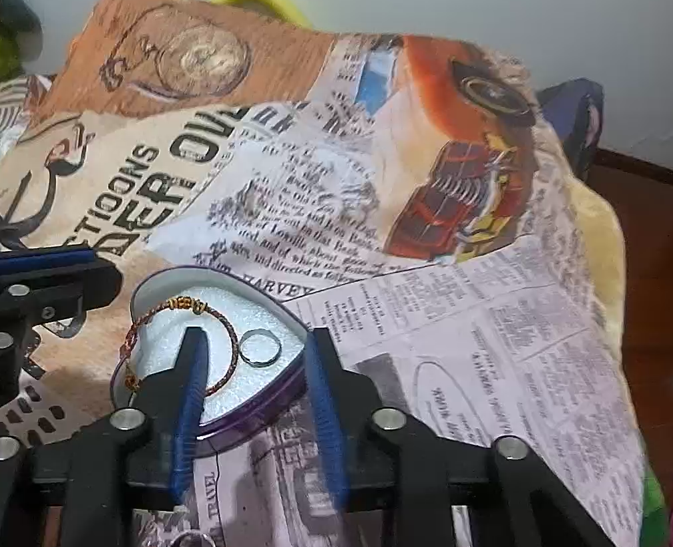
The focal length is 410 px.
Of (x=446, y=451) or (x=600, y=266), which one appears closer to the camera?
(x=446, y=451)

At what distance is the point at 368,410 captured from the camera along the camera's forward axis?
84mm

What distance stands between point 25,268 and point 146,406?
8.0cm

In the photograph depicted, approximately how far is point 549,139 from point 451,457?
533 mm

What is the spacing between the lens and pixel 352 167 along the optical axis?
33.1cm

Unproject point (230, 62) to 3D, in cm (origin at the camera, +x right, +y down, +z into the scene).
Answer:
(-13.4, -28.3, 48.8)

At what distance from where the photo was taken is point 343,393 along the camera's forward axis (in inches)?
3.48

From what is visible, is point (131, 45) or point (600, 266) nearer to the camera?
point (600, 266)

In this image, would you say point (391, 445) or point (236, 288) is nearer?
point (391, 445)

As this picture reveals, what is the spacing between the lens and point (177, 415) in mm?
79

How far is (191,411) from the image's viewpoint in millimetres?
85

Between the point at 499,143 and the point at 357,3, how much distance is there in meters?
0.96

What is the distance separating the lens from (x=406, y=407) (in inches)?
8.09

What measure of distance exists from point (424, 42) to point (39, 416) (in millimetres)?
722

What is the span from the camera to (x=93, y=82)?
449 millimetres

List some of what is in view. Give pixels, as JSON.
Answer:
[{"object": "plain silver ring", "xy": [262, 348]}, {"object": "braided red-and-gold bracelet", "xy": [193, 306]}]

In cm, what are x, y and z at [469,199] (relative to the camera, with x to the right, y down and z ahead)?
(11.6, -6.1, 33.8)

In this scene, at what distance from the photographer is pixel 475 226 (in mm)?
328
